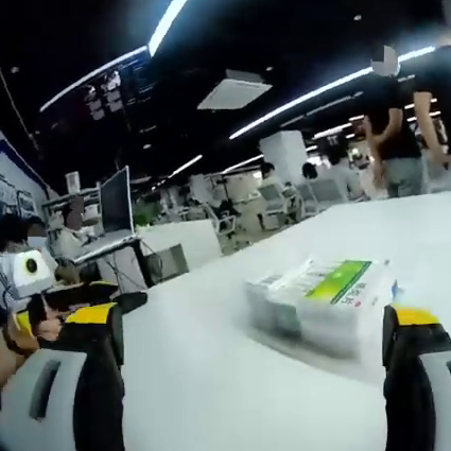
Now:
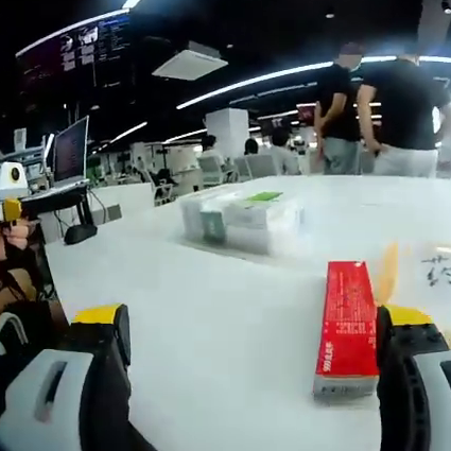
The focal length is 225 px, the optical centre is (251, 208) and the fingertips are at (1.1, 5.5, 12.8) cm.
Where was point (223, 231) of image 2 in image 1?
[297, 325]
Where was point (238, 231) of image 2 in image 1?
[317, 329]
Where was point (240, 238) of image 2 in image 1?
[319, 337]
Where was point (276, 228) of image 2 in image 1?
[365, 330]
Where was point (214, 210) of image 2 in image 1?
[286, 303]
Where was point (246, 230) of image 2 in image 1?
[328, 330]
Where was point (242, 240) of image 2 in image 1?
[322, 339]
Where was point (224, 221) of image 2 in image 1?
[299, 315]
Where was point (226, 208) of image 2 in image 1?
[301, 301]
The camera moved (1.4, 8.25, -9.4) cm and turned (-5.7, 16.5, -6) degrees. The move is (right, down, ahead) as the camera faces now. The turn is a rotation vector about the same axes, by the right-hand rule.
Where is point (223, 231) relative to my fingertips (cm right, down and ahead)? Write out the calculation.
Same point in image 1: (297, 325)
Lens distortion: too large to triangulate
Estimated depth ~ 34.9 cm
Right of the camera = (x - centre x) * depth / focal length = (223 - 251) * 34.9 / 225 = -4.3 cm
Down from the camera = (y - centre y) * depth / focal length = (231 - 208) * 34.9 / 225 = 3.6 cm
From the fingertips = (right, down, depth) - fingertips = (-4.3, 3.6, 34.9) - (1.1, 5.5, 12.8) = (-5.4, -1.9, 22.1) cm
Between the fingers? no
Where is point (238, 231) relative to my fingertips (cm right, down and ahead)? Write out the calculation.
Same point in image 1: (317, 329)
Lens distortion: too large to triangulate
Estimated depth ~ 33.4 cm
Right of the camera = (x - centre x) * depth / focal length = (238 - 251) * 33.4 / 225 = -1.9 cm
Down from the camera = (y - centre y) * depth / focal length = (231 - 208) * 33.4 / 225 = 3.4 cm
From the fingertips = (right, down, depth) - fingertips = (-1.9, 3.4, 33.4) - (1.1, 5.5, 12.8) = (-3.0, -2.1, 20.6) cm
Between the fingers? no
